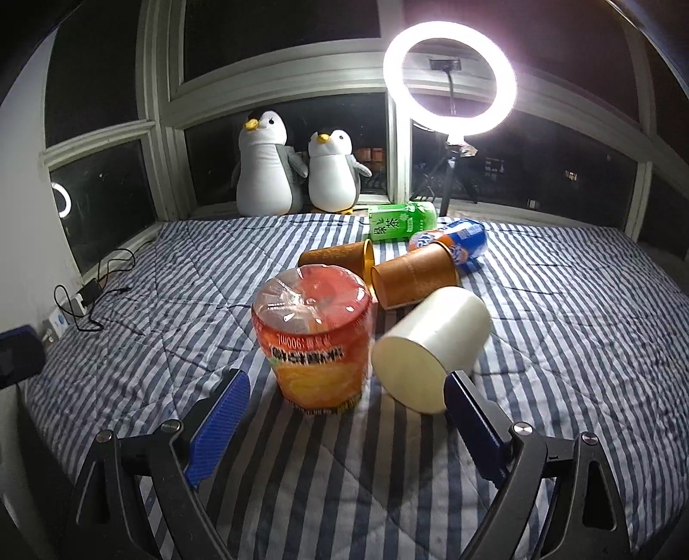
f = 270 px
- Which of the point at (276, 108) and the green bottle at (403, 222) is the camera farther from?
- The point at (276, 108) is the farther one.
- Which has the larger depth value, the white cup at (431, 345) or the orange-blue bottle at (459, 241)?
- The orange-blue bottle sits farther back.
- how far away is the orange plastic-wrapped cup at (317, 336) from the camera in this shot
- It's roughly 6.2 in from the lens.
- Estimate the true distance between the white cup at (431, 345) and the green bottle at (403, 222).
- I'd say 13.0 in.
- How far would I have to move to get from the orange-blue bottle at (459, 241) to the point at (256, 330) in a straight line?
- Somewhere around 11.8 in.
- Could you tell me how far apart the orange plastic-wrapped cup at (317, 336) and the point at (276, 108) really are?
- It's about 28.5 in.
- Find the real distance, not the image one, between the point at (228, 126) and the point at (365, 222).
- They're about 21.6 in apart.
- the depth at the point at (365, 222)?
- About 21.8 in.
